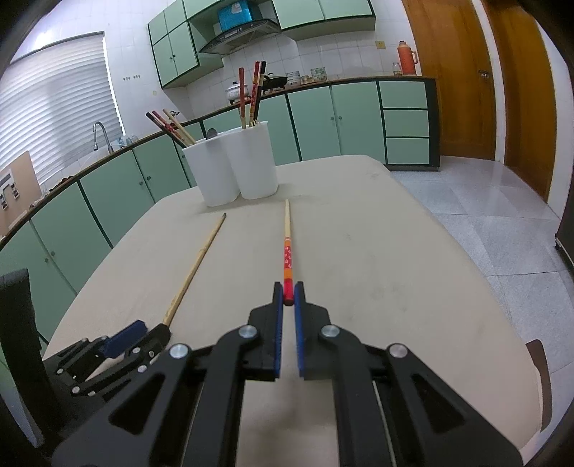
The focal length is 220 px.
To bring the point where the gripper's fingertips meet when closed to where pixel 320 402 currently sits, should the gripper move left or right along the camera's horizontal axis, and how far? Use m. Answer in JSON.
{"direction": "right", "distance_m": 0.019}

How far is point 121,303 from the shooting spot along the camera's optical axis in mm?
215

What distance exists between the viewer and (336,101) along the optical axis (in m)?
1.44

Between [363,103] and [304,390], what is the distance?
1.76 meters

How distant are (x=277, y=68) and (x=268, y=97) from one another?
0.63 metres

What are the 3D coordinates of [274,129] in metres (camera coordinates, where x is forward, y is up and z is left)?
(1.741, 0.913, 0.115)

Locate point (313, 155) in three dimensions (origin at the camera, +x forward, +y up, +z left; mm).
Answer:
(1783, 684, -209)

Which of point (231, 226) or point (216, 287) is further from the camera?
point (231, 226)

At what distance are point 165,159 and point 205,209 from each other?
5.074 ft

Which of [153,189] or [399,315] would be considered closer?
[399,315]

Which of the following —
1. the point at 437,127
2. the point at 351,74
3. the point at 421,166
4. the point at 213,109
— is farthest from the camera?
the point at 213,109

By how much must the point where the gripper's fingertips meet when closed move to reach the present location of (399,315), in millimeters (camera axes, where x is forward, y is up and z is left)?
(13, -23, -82)

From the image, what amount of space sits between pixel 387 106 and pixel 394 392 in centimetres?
177.4

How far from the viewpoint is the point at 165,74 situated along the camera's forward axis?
1698 millimetres

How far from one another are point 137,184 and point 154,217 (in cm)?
122.0

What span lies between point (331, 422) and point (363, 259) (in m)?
0.15

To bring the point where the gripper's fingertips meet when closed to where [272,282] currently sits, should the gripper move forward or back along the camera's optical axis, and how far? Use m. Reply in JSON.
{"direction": "forward", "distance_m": 0.073}

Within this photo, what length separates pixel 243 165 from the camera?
0.34 m

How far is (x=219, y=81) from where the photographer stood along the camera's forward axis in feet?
6.72

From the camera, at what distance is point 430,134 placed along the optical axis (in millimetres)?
1309

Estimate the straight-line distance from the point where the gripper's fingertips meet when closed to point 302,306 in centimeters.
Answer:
3.2

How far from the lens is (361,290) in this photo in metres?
0.17

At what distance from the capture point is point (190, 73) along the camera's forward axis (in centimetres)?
174.3

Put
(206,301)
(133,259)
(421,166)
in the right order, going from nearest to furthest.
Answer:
(206,301) < (133,259) < (421,166)

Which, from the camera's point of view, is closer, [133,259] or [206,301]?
[206,301]

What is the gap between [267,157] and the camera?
1.141ft

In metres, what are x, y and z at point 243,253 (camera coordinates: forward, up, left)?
(0.252, -0.020, 0.053)
